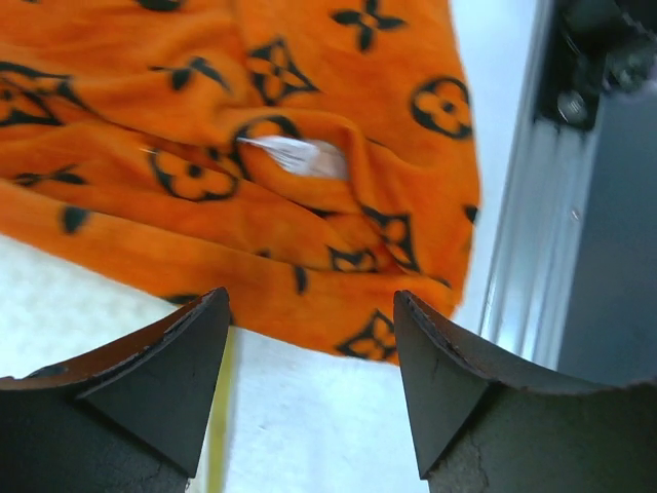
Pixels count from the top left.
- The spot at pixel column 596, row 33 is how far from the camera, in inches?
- 14.4 inches
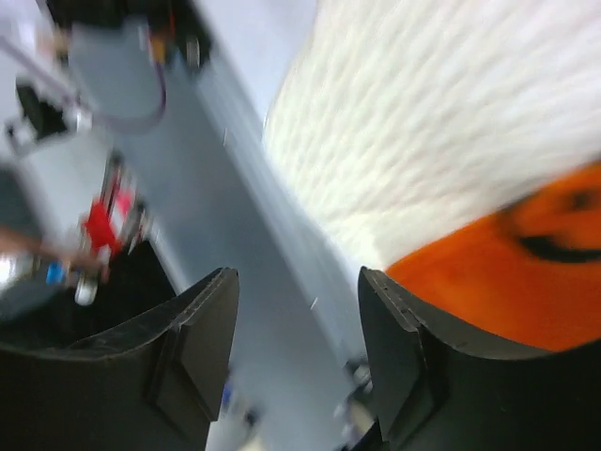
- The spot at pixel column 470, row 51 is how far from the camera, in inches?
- 5.8 inches
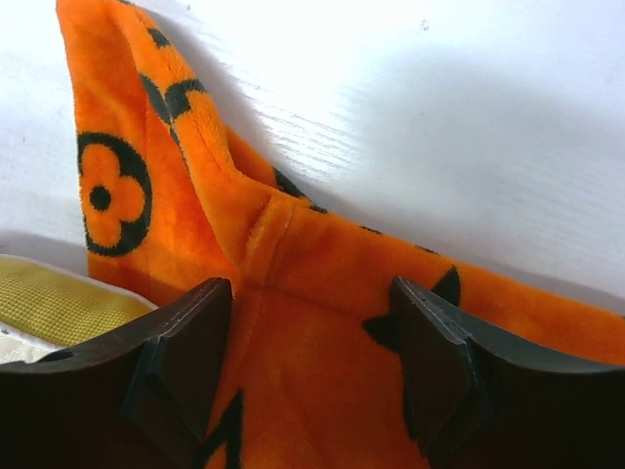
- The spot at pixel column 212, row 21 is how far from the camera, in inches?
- 6.1 inches
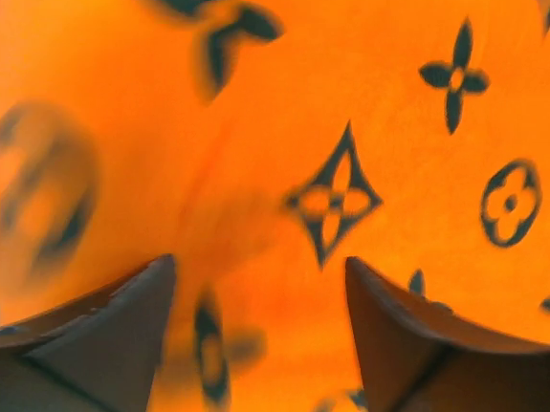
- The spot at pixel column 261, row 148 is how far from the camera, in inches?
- 6.0 inches
